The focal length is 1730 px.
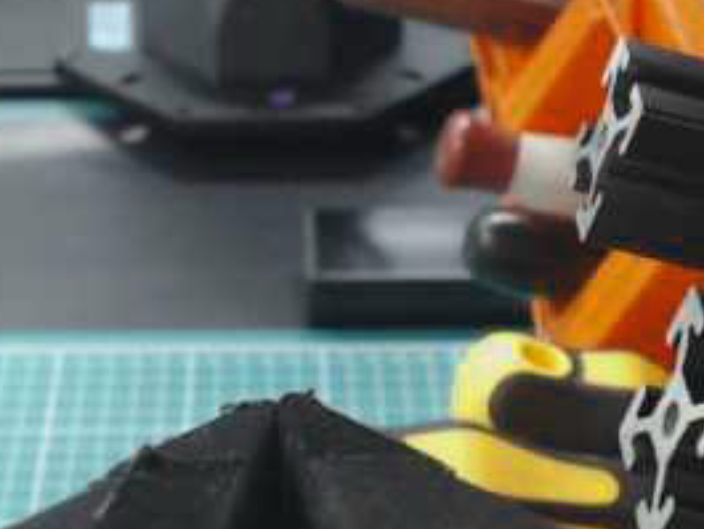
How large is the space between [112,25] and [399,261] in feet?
0.690

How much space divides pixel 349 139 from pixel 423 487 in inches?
23.33

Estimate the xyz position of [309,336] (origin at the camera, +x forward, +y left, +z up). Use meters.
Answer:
(0.606, 0.015, -0.025)

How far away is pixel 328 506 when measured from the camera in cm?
11.8

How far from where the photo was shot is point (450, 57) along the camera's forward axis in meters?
0.734

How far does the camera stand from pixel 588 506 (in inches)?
11.42

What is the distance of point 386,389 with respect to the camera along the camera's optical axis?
1.930 ft

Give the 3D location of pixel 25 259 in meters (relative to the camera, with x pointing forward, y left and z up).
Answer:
(0.643, 0.122, 0.002)

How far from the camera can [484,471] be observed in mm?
287

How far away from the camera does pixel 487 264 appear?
36.9 centimetres

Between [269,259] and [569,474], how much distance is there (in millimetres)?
360

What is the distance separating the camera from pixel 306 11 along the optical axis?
68.5 centimetres

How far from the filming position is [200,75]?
0.707 m

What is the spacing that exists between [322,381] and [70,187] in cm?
16.1

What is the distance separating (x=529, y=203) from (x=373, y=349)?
0.235m

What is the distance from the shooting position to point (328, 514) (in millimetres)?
117

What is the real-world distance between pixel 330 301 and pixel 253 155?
0.122 m

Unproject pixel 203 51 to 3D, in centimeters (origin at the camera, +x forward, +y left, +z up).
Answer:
(69.6, 6.0, 8.5)
